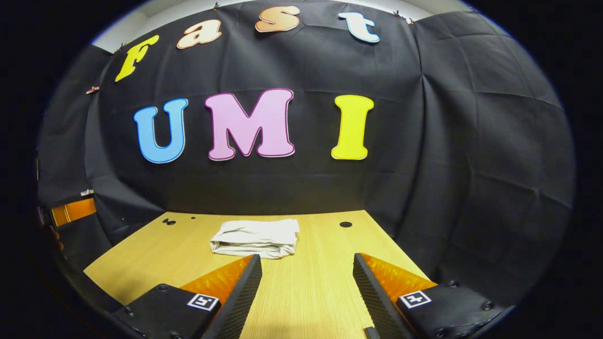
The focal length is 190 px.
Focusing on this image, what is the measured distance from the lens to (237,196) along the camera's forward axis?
72.6 cm

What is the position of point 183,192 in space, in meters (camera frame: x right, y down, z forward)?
(-0.533, 0.113, 0.693)

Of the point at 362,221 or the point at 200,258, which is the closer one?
the point at 200,258

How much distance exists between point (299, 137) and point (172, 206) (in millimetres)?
701

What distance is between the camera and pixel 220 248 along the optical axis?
0.479 metres

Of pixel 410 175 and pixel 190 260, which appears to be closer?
pixel 190 260

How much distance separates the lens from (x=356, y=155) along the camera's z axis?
69.0 centimetres

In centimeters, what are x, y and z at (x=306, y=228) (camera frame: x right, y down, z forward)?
(2.0, 24.3, 63.6)

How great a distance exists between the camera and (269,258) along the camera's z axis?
454 millimetres

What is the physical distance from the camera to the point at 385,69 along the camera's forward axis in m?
0.586

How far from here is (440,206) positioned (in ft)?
2.214

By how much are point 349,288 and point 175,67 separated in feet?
3.342

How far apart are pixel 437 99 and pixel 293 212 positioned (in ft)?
2.879

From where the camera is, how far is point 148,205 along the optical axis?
68.0 centimetres

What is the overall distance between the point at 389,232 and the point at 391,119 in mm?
659

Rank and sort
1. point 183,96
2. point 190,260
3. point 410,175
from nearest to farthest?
point 190,260, point 183,96, point 410,175

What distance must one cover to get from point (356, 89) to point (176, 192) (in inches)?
35.69

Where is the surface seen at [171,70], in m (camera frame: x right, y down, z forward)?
(-0.532, -0.473, 0.496)

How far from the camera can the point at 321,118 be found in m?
0.642

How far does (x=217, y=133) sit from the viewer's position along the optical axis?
616mm

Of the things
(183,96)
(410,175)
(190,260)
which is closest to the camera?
(190,260)

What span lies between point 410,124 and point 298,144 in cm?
49.9

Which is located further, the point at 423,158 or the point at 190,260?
the point at 423,158
